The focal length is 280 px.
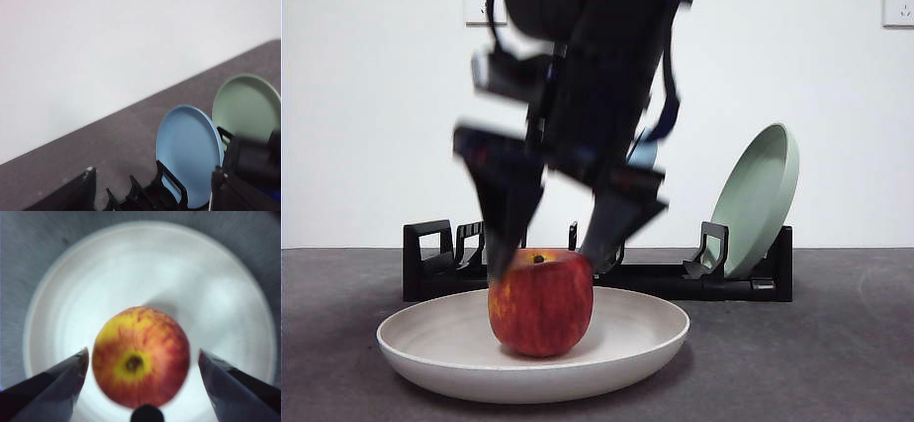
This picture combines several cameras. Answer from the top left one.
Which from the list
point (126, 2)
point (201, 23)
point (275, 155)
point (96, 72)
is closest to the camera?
point (275, 155)

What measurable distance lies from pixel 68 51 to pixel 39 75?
0.323 ft

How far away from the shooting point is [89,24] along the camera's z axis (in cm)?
76.8

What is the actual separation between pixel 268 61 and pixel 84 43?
62.1 cm

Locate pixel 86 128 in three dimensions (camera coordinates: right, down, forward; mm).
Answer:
(-169, 73, 897)

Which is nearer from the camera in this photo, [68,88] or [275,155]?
[275,155]

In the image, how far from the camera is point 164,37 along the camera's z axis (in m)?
0.880

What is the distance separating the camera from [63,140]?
86.9 centimetres

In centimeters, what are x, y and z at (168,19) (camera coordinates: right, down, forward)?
(8.5, -25.8, 85.7)

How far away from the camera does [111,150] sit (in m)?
0.776

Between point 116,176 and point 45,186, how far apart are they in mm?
183

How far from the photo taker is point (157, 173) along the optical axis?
0.601m

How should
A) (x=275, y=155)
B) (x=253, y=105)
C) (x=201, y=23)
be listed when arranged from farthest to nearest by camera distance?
(x=201, y=23)
(x=253, y=105)
(x=275, y=155)

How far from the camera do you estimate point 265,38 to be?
1061mm

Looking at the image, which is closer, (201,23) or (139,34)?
(139,34)

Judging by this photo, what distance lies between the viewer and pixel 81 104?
2.843 feet

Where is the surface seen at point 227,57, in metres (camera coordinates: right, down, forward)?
(0.320, -0.175, 1.030)

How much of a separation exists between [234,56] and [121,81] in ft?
1.471

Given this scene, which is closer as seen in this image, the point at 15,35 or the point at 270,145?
the point at 270,145

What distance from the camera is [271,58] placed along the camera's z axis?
982mm

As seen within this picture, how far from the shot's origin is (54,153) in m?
0.824

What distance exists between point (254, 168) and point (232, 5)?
0.781 metres

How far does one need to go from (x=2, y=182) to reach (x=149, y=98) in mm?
500
